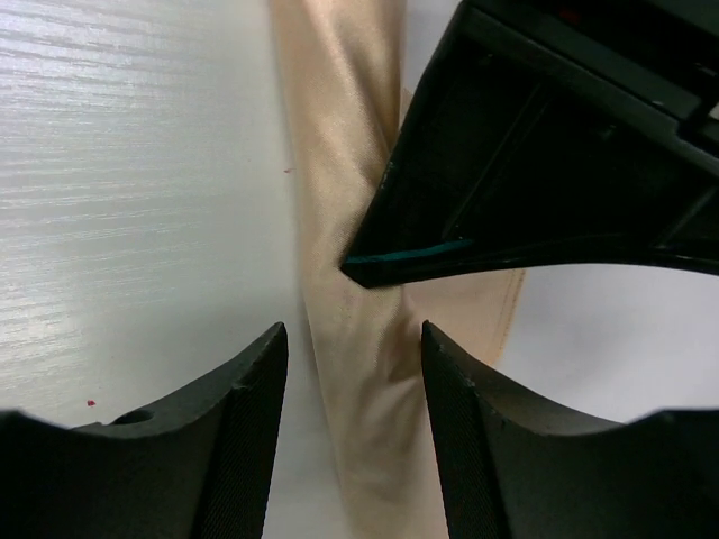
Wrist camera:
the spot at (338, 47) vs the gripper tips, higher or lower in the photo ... higher
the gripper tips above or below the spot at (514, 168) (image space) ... below
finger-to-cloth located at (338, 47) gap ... 94 mm
